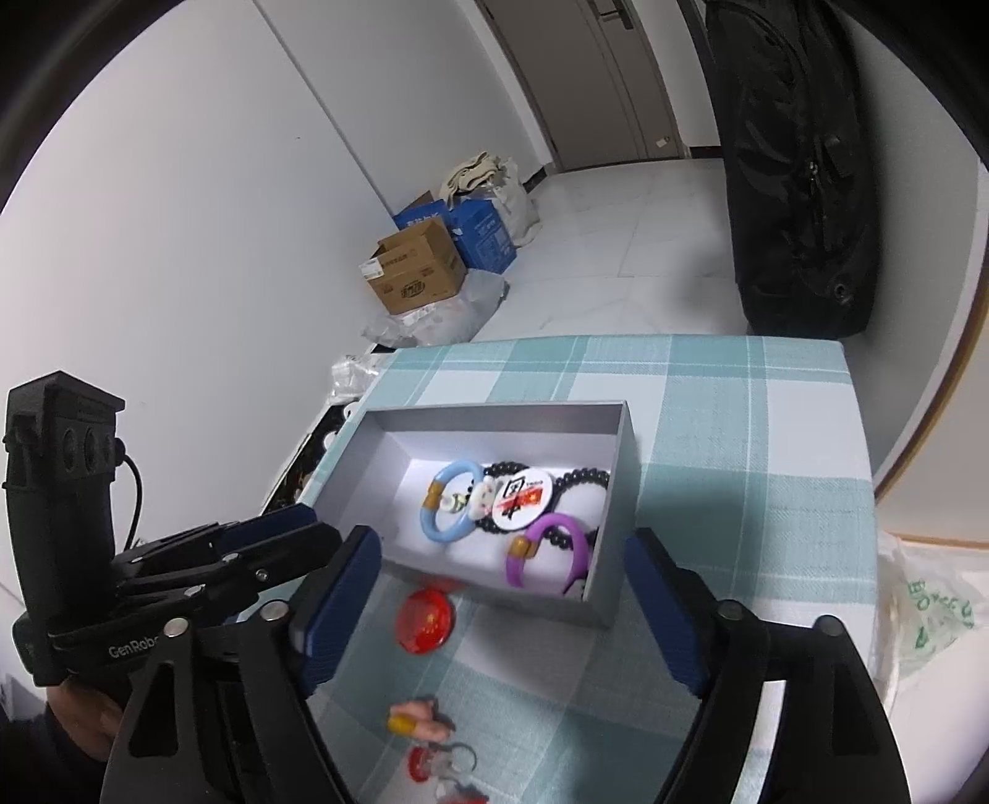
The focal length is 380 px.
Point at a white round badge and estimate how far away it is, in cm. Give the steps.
Position in the image: (523, 498)
Edges: (496, 524), (547, 473)
Span in the image = √((547 − 496)² + (524 − 473)²) = 72 px
Physical span ≈ 4.2 cm
Distance = focal length × physical span / span in the image = 380 × 4.2 / 72 = 22.2 cm
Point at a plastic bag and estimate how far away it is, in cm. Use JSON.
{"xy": [455, 319], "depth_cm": 109.3}
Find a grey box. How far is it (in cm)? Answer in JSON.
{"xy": [382, 473], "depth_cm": 27.2}
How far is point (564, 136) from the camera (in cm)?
185.6
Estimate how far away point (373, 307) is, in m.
1.23
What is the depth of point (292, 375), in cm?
101.3
